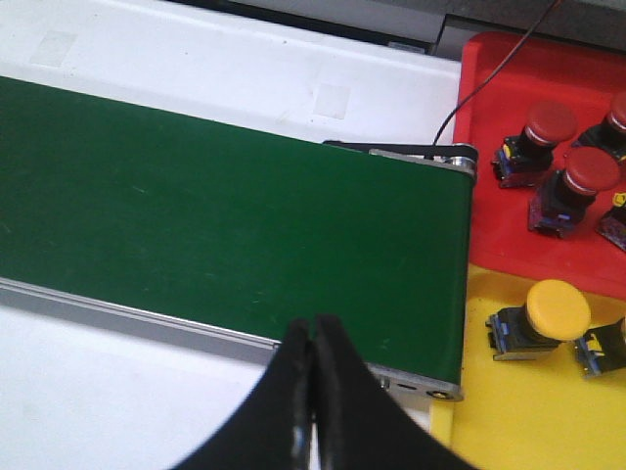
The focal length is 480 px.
**Work out how far the spot at (46, 433) is from the camera's viewpoint.**
Its depth is about 31.8 centimetres.

**The spot at (63, 404) closer than the spot at (201, 37)? Write 1 for yes and 0 for no.**
1

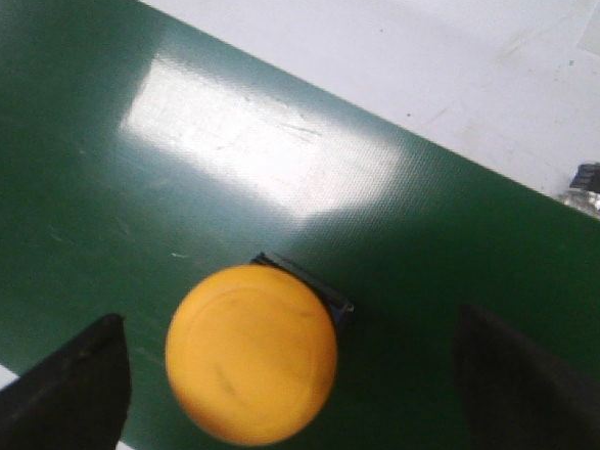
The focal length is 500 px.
**Work out how far the spot at (428, 145) is from the camera's viewpoint.**
Its depth is about 18.0 centimetres.

**The spot at (36, 136) closer than the spot at (39, 426)? Write 1 for yes and 0 for no.**
0

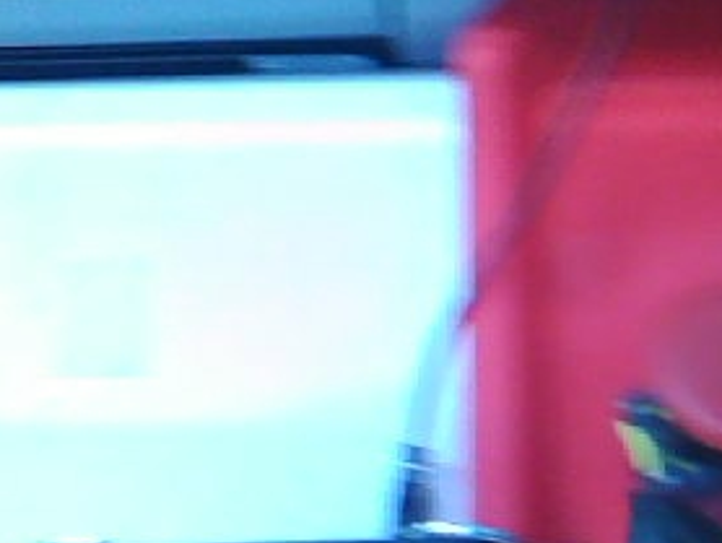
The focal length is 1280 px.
**Work out how far the spot at (68, 222) is from the camera's viewpoint.**
Its depth is about 40.9 centimetres.

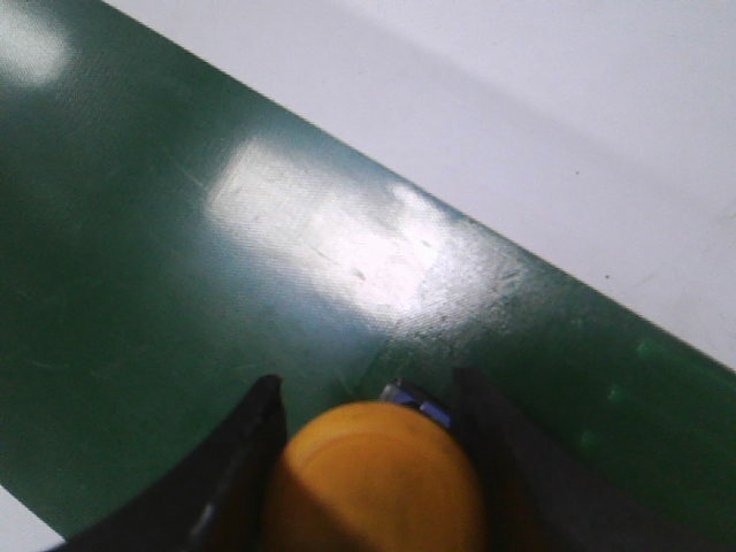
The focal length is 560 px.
**Work out how far the spot at (646, 418) is from the camera's viewpoint.**
Its depth is about 15.8 centimetres.

